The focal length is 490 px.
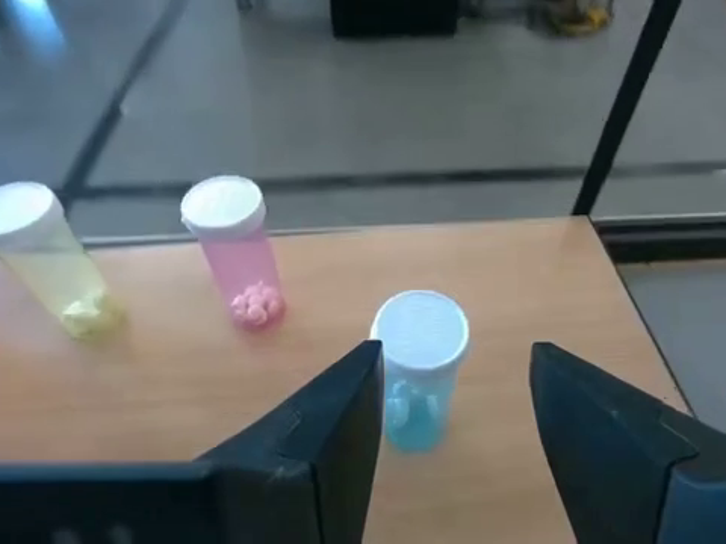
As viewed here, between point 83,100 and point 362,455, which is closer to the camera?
point 362,455

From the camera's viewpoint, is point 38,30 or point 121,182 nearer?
point 121,182

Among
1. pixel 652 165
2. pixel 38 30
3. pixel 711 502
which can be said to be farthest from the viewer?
pixel 38 30

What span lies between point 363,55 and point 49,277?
2.251m

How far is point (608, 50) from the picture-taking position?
2.200 m

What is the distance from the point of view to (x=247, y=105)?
197.9 centimetres

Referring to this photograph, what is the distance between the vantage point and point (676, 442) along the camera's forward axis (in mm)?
59

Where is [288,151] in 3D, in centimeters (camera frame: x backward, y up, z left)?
(-177.6, 42.5, 25.9)

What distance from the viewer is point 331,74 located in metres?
2.111

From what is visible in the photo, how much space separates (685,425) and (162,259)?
22.3 centimetres

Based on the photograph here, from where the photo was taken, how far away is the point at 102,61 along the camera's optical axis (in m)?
2.242

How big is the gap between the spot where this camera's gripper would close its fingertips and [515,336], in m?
0.101

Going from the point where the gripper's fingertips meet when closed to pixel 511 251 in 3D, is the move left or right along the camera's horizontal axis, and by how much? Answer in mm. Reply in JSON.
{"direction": "right", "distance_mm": 50}

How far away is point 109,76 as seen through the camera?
7.065ft

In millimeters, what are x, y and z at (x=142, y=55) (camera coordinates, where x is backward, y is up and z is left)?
(-2269, 958, 962)

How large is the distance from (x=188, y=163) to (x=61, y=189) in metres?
0.397

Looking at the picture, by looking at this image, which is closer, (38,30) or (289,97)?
(289,97)

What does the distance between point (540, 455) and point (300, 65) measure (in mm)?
2239

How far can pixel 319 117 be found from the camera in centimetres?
191.2

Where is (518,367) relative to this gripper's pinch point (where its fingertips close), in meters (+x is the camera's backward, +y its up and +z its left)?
(-0.082, -0.018, -0.040)

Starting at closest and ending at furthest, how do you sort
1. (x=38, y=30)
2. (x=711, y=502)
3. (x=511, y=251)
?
(x=711, y=502) → (x=511, y=251) → (x=38, y=30)

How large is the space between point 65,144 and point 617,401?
2.134 metres

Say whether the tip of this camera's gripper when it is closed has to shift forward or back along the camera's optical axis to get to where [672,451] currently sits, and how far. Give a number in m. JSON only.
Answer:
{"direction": "back", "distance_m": 0.051}

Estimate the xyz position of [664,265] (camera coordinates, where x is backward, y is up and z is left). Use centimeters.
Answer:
(-27.9, 0.4, -18.3)

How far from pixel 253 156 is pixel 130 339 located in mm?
1638

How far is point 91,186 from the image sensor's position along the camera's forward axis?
5.534 ft

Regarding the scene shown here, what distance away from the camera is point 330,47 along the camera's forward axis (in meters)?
2.270
